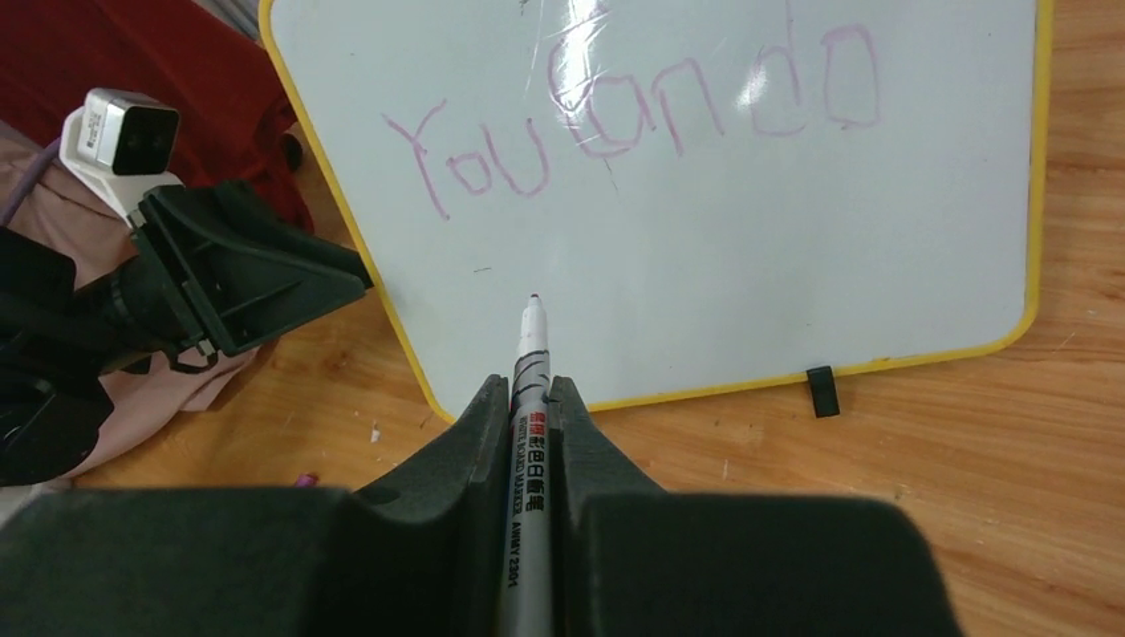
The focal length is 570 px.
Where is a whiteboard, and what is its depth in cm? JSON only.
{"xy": [736, 171], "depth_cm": 27.9}
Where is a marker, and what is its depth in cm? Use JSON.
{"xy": [526, 577], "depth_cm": 8.5}
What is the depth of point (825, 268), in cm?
29.3
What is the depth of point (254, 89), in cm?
40.8
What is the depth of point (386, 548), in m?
0.05
